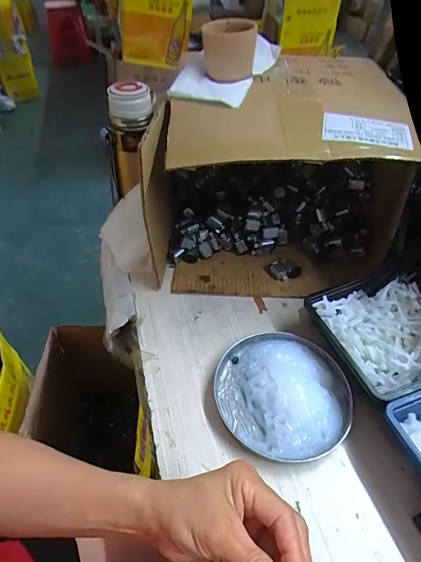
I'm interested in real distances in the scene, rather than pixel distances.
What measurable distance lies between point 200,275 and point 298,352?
183mm

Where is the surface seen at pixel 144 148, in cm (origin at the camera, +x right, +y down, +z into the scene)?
(-6.5, -12.9, 34.2)

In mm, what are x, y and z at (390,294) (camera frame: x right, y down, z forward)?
(213, 16, 414)

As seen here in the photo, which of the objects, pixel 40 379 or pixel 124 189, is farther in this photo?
pixel 40 379

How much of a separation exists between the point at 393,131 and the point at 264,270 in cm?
23.9

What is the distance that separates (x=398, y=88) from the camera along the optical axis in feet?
1.587

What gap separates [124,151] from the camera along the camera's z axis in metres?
0.459

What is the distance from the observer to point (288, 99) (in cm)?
41.9

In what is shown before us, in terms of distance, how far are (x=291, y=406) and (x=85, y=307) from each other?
129.2cm

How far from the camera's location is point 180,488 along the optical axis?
0.803 ft

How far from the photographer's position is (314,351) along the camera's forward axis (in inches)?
16.47

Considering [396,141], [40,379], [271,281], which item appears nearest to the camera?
[396,141]

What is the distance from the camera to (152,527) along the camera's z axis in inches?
9.29

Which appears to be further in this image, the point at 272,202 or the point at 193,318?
the point at 272,202

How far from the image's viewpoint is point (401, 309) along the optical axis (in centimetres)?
40.8

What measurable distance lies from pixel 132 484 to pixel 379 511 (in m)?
0.226

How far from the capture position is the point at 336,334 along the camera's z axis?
1.321 feet

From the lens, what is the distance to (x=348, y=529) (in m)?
0.308

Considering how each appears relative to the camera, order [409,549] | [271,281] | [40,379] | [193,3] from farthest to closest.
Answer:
1. [193,3]
2. [40,379]
3. [271,281]
4. [409,549]

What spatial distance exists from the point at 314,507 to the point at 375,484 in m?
0.063

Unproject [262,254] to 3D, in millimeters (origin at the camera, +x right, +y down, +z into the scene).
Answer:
(81, -41, 542)

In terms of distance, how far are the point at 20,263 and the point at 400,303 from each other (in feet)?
5.003
